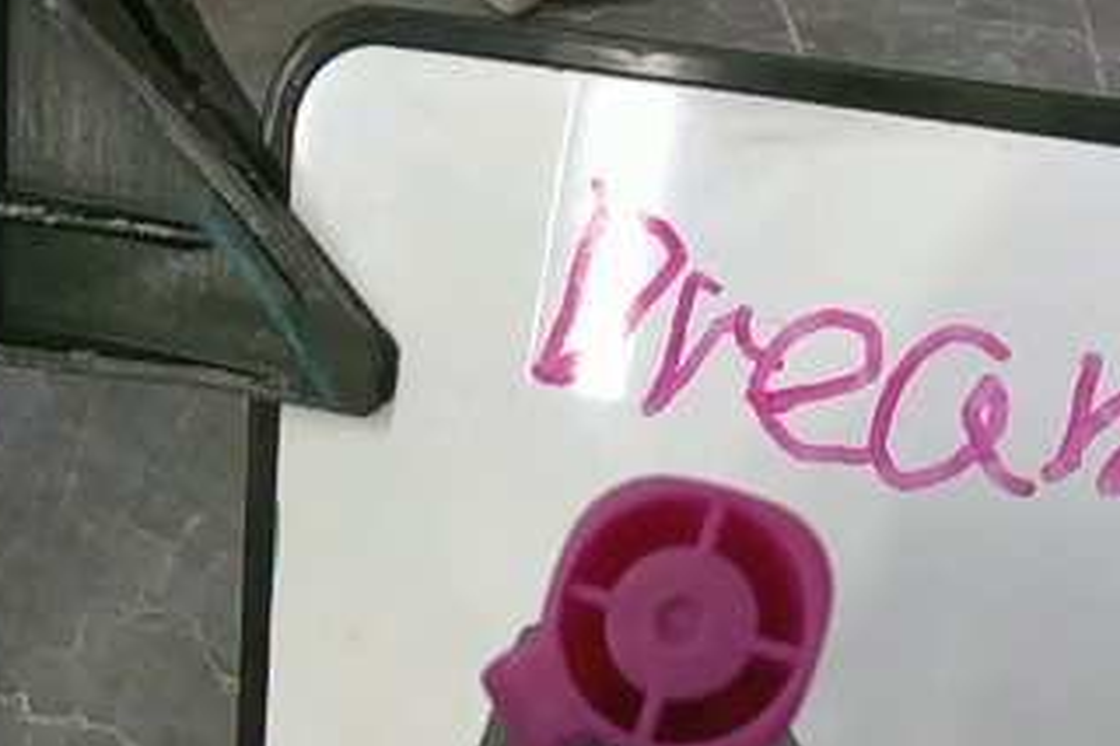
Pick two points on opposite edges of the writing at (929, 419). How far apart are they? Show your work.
True size ≈ 2.4 cm
Edges: (906, 491), (960, 325)
Apparent size = √((960 - 906)² + (491 - 325)²) = 175 px
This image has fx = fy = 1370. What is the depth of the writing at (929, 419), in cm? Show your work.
Depth = focal length · true size / apparent size = 1370 · 2.4 / 175 = 18.8 cm
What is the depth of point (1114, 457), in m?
0.179
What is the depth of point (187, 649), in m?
0.348
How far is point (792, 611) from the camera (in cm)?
8.0
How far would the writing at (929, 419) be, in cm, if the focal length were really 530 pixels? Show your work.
Depth = focal length · true size / apparent size = 530 · 2.4 / 175 = 7.3 cm
